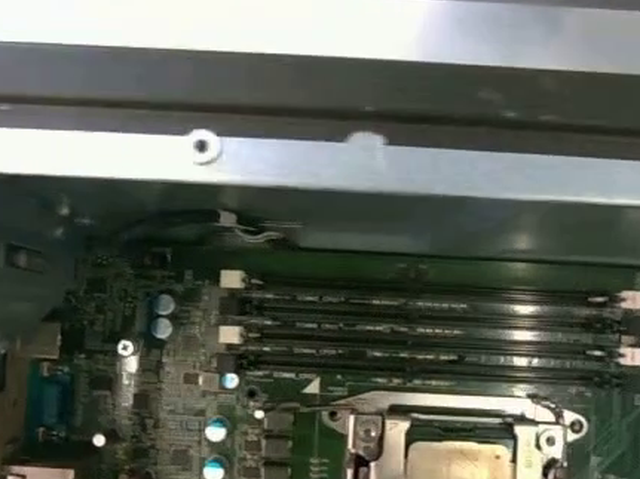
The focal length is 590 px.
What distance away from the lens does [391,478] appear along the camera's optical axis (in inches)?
8.45

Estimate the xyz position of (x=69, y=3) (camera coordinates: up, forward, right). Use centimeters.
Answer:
(10.4, 26.2, -11.1)

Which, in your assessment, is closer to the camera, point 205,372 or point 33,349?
point 33,349

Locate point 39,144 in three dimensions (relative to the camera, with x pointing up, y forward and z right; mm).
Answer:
(13, 82, -40)

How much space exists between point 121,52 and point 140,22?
0.198 meters

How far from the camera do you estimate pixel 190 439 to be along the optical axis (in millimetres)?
219

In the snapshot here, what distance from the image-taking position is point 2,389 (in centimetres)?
18.9

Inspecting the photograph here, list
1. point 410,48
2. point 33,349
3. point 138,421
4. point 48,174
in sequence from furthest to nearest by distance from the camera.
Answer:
point 410,48 > point 138,421 > point 33,349 > point 48,174

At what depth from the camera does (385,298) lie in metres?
0.229

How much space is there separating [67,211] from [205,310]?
3.05 inches

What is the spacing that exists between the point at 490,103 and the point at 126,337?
17.9cm

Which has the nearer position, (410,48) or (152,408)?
(152,408)

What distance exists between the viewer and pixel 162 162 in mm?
82

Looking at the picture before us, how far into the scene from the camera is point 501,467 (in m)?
0.217

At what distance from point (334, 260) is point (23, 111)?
0.519ft

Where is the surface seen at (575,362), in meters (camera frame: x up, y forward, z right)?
(-0.048, 0.230, 0.098)

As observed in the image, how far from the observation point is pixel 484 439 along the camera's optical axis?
220 millimetres

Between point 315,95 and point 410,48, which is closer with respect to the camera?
point 315,95

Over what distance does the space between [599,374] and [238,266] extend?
145mm

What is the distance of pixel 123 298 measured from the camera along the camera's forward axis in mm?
225

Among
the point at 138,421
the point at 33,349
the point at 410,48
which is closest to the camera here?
the point at 33,349

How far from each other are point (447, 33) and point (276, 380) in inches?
6.75

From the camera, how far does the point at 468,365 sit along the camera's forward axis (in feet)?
0.748
